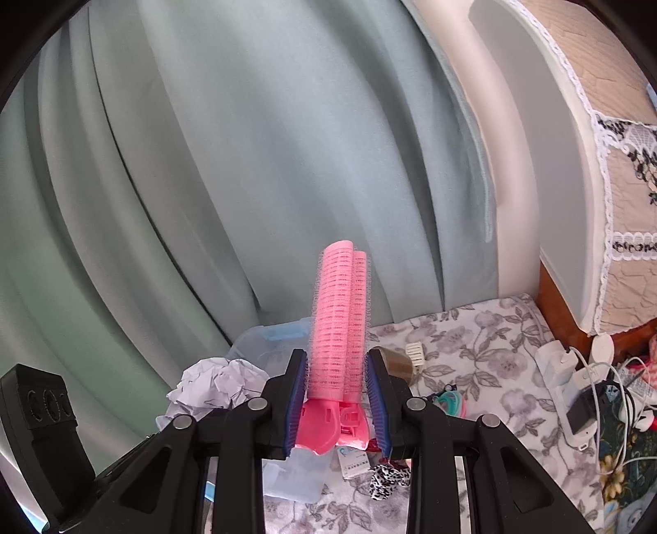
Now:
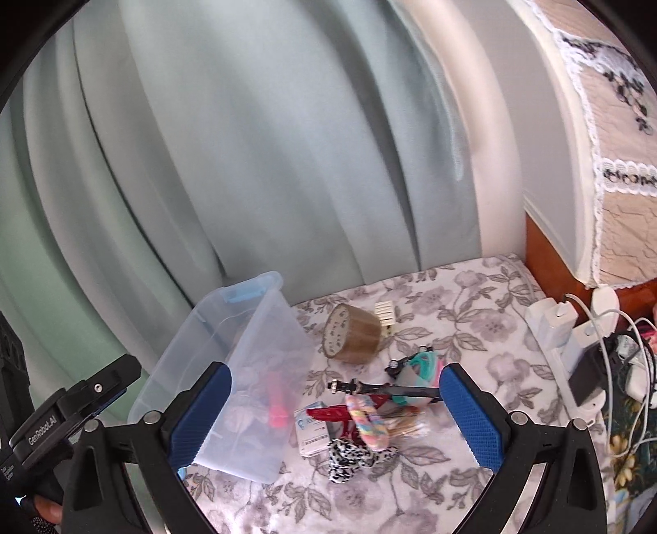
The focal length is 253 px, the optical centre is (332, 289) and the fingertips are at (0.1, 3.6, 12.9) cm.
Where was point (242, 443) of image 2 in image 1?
[284, 468]
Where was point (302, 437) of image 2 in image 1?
[345, 463]
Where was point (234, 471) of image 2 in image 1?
[277, 493]
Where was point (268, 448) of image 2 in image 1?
[310, 472]
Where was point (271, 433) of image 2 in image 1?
[312, 459]
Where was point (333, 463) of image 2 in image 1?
[376, 484]
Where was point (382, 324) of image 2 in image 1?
[413, 364]
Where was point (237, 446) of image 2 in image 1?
[280, 471]
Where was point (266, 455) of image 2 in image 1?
[308, 479]
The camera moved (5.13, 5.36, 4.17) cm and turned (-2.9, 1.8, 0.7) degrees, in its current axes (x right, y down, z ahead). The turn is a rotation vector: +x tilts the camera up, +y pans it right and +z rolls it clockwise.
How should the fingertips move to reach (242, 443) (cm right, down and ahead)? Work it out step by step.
In image 1: (284, 468)
Lens distortion: too large to triangulate
Depth ≈ 23.7 cm
Right of the camera ≈ -10.4 cm
Down from the camera ≈ 17.6 cm
From the fingertips = (right, down, depth) - fingertips = (-10.4, 17.6, 23.7) - (0.1, 3.6, 12.9) = (-10.5, 14.0, 10.8) cm
Is that point where the fingertips would close? no
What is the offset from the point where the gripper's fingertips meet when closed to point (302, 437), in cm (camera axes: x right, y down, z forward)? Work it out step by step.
In image 1: (345, 463)
Lens distortion: too large to triangulate
Depth ≈ 29.1 cm
Right of the camera ≈ -4.0 cm
Down from the camera ≈ 19.5 cm
From the fingertips = (right, down, depth) - fingertips = (-4.0, 19.5, 29.1) - (0.1, 3.6, 12.9) = (-4.1, 15.9, 16.2) cm
Is that point where the fingertips would close? no
